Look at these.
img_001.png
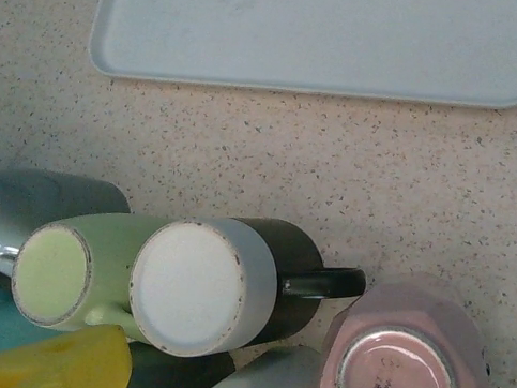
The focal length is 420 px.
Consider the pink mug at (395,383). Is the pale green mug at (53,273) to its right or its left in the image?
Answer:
left
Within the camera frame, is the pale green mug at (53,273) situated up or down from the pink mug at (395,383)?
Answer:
up
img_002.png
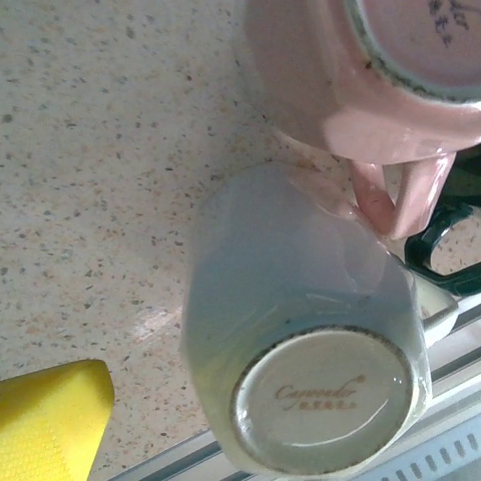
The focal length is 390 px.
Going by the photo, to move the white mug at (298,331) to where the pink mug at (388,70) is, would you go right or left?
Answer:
right
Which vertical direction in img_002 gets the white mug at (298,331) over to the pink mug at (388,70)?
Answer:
up
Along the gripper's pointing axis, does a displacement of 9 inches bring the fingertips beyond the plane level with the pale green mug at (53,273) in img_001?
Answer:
yes
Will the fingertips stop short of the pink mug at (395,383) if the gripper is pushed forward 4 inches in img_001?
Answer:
no
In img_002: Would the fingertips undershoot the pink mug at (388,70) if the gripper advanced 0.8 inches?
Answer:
no
